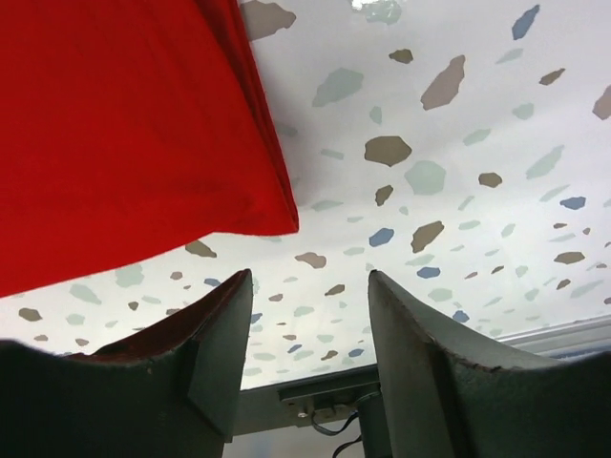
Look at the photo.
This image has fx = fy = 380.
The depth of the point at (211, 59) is 127 millimetres.
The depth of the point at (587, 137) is 170 millimetres.
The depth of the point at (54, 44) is 119 millimetres.
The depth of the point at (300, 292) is 241 millimetres.
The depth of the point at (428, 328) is 87 millimetres.
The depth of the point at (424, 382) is 77 millimetres.
